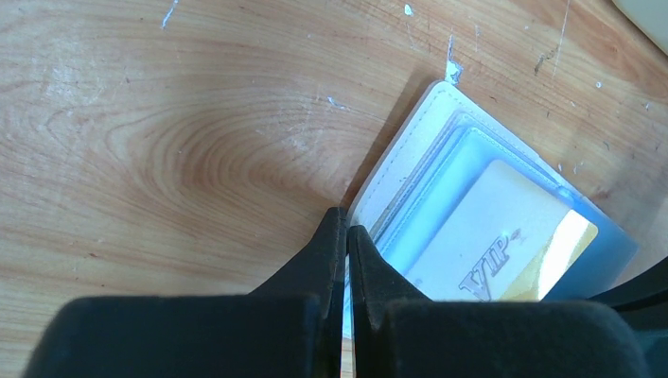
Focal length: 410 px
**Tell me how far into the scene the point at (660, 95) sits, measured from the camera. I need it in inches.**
7.6 in

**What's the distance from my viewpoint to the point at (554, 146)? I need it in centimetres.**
17.9 cm

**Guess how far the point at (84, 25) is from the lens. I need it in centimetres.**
10.7 cm

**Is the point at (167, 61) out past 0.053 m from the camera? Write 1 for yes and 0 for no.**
1

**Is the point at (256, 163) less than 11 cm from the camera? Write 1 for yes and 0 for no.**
0

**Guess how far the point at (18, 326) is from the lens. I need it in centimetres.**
12.6 cm

